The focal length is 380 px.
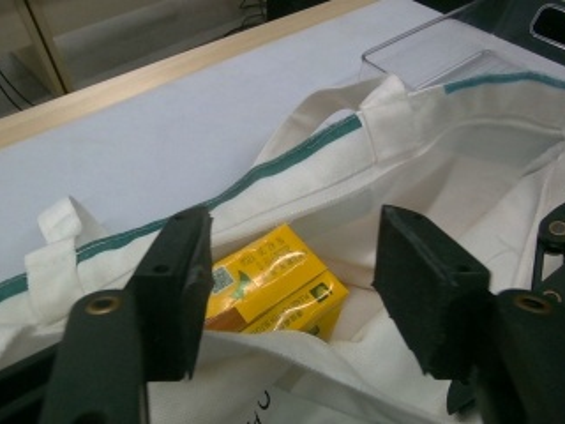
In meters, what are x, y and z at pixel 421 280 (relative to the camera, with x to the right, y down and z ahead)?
(0.027, 0.013, 0.078)

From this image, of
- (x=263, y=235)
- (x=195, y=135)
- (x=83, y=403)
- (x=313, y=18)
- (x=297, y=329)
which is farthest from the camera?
(x=313, y=18)

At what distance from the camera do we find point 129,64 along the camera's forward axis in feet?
4.668

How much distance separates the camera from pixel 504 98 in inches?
7.63

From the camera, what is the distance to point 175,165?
1.093ft

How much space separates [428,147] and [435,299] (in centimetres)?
14.2

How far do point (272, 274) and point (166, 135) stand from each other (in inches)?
9.96

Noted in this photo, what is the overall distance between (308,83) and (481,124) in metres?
0.247

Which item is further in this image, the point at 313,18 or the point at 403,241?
the point at 313,18

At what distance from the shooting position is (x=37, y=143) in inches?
13.41

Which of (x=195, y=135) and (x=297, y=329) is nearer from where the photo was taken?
(x=297, y=329)

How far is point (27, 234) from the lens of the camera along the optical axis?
0.280 m

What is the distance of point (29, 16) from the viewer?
1102mm

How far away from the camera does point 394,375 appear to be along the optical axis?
0.653 feet

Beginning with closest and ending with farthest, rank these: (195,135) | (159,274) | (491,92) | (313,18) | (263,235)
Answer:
(159,274) < (263,235) < (491,92) < (195,135) < (313,18)

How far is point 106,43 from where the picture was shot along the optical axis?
1492mm

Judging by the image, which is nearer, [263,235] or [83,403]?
[83,403]

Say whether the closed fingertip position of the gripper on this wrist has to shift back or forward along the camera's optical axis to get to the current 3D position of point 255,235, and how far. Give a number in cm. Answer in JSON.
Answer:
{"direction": "forward", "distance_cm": 5.2}

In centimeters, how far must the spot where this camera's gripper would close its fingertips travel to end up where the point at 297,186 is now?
6.4

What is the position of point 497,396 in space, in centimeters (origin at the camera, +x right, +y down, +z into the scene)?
(3.6, 3.1, 6.6)

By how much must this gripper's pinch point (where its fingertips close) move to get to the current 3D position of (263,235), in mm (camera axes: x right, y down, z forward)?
(-10, 2, 47)

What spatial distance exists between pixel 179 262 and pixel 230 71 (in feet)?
1.278

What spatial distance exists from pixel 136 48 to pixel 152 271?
1660 millimetres

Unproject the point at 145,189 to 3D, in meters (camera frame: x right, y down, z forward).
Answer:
(-0.115, -0.018, 0.313)

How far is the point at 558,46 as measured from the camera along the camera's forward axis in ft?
1.223

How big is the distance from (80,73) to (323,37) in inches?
48.97

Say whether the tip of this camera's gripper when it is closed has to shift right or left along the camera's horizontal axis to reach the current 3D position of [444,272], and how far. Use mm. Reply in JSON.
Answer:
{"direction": "right", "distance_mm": 27}
